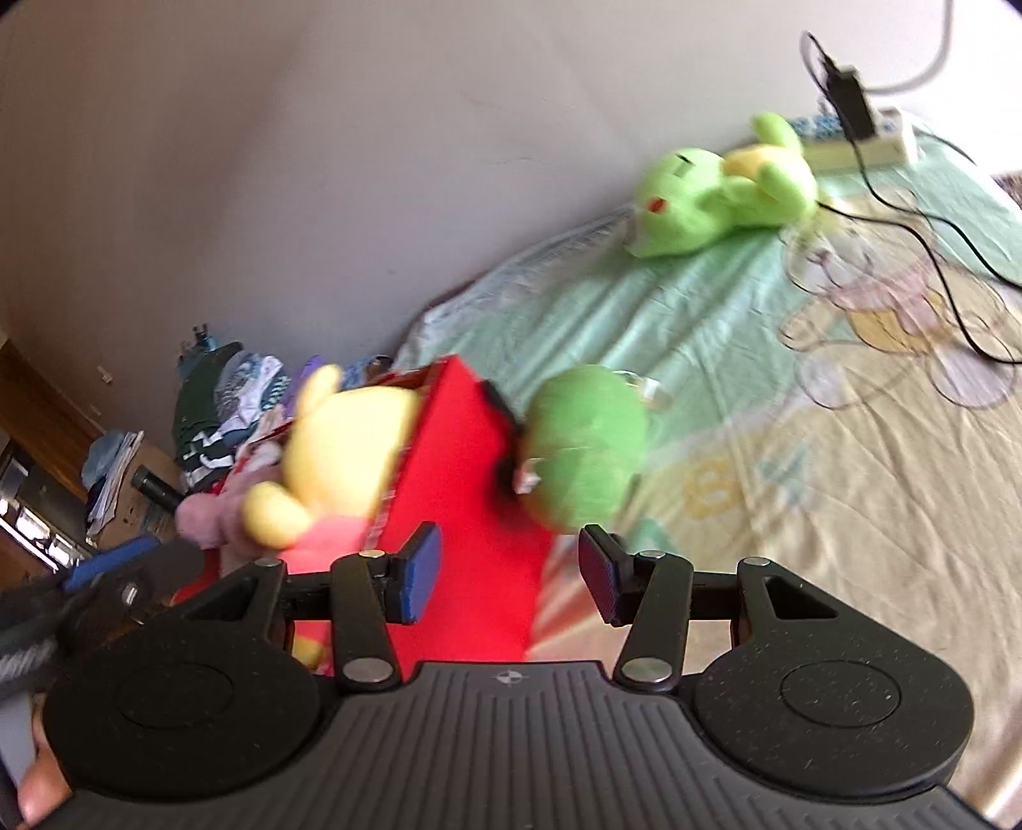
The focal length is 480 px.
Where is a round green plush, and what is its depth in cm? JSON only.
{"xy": [580, 447], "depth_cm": 22.4}
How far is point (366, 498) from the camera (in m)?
0.216
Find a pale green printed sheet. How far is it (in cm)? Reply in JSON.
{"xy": [767, 447], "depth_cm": 24.5}
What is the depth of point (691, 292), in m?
0.369
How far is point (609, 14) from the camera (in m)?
0.364
